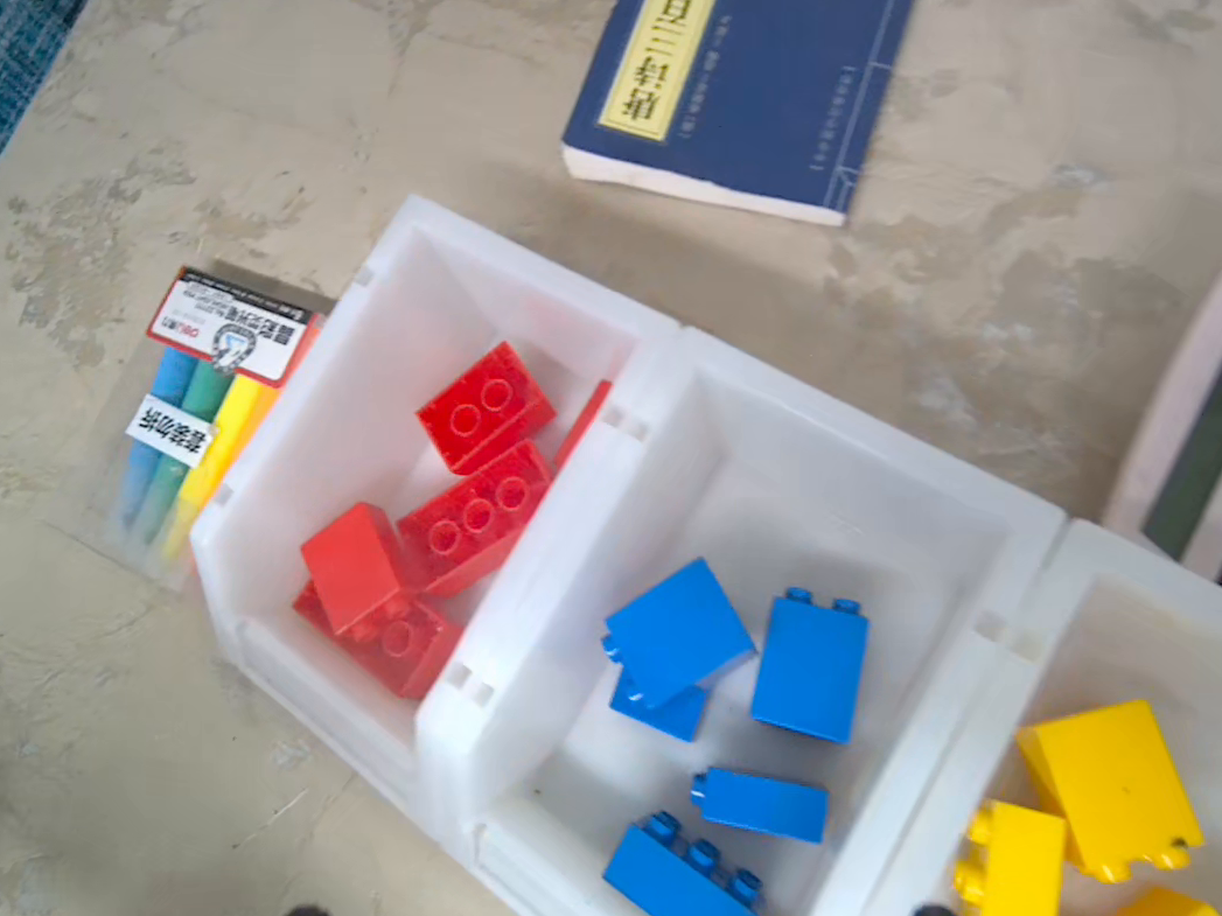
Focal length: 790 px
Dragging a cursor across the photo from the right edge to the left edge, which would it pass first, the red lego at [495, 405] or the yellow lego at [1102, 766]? the yellow lego
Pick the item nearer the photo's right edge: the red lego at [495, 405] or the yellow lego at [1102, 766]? the yellow lego
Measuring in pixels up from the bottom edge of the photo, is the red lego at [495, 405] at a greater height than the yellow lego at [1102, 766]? yes
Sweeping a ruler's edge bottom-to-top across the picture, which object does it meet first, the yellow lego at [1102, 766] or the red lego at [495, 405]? the yellow lego
